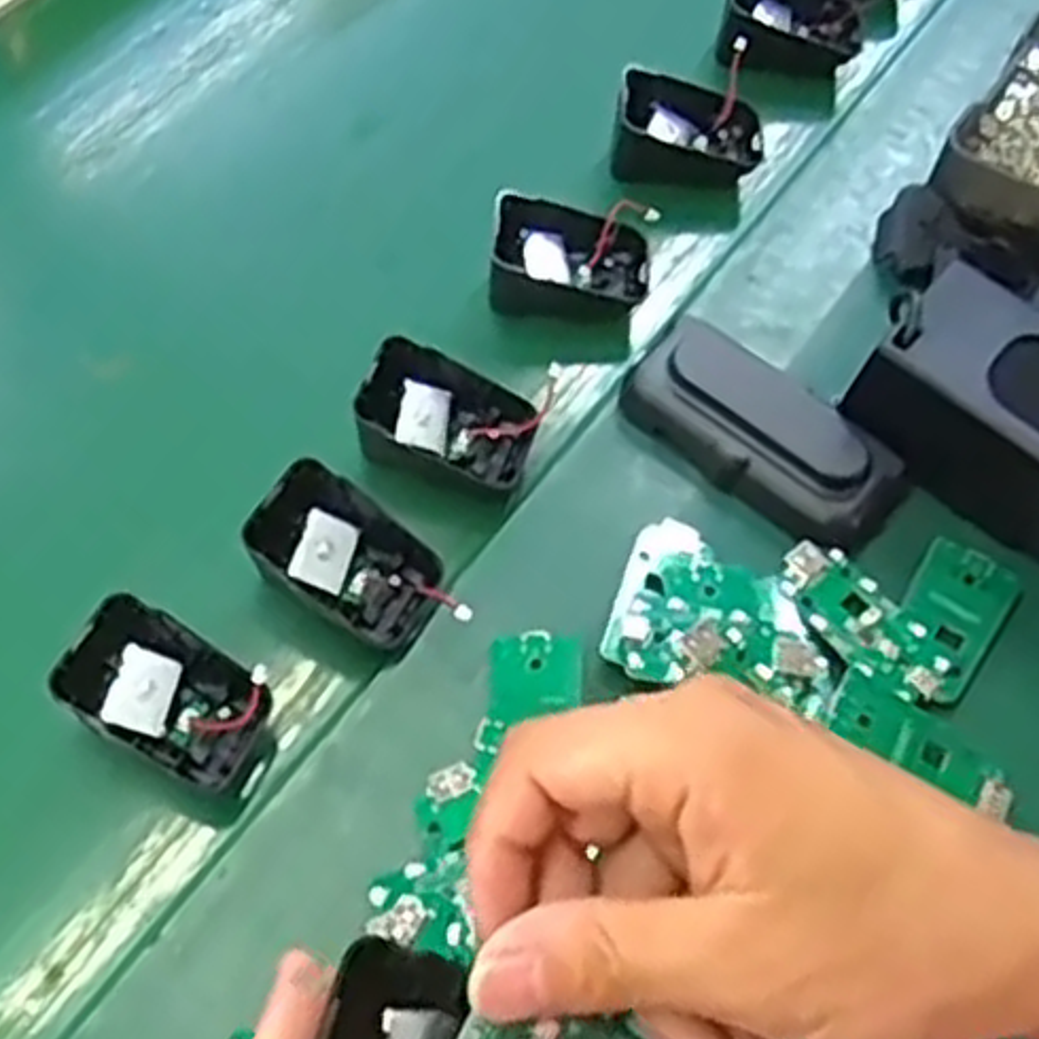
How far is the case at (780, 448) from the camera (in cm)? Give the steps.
Edge pixels: (645, 357), (883, 522)
Actual size ≈ 11.2 cm
Size in the image = √((883 − 645)² + (522 − 357)²) = 290 px
Focal length ≈ 1280 px
Depth = focal length × actual size / size in the image = 1280 × 11.2 / 290 = 49.4 cm
